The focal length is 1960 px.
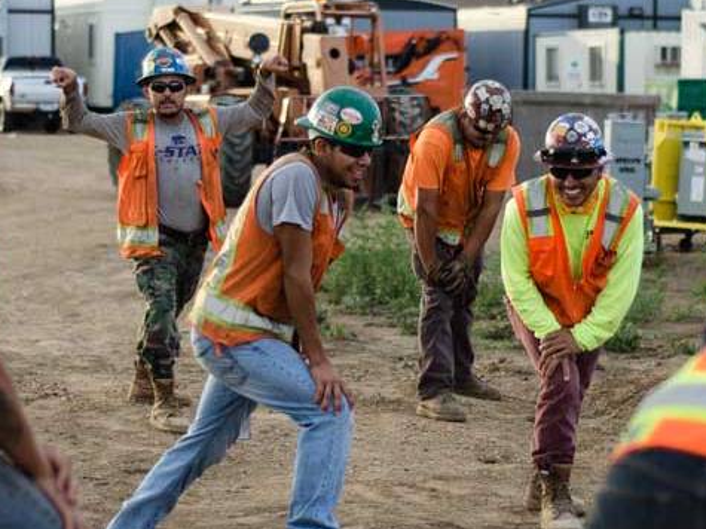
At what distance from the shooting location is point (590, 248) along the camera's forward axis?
7815 mm

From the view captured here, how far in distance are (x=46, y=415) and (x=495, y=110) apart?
2938 millimetres

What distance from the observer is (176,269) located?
33.4 ft

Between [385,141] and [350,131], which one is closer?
[350,131]

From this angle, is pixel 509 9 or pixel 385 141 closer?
pixel 385 141

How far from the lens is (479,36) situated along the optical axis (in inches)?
1634

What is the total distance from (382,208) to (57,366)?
9219 millimetres

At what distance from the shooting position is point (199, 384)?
38.3 feet

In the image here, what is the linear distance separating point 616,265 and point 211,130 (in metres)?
3.07

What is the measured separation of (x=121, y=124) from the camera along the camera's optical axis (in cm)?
1013

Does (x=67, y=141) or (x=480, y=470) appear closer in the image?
(x=480, y=470)

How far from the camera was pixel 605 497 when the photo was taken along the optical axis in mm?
3427

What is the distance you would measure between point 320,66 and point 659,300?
8724mm

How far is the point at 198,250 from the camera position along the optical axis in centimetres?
1029

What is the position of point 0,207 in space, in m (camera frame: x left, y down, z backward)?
(4.18, -0.68, -23.20)

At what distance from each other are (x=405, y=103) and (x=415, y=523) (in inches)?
614

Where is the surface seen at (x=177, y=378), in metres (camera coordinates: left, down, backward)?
(1.06, 0.69, -11.89)

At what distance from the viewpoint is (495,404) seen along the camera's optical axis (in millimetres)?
11220

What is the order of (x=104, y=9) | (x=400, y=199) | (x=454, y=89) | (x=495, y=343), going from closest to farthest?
(x=400, y=199) → (x=495, y=343) → (x=454, y=89) → (x=104, y=9)

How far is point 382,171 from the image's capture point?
22917 millimetres

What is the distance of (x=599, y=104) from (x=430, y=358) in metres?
10.8

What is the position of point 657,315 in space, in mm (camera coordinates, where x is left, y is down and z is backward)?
(-2244, 377, -14479)

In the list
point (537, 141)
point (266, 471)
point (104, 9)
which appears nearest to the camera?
point (266, 471)
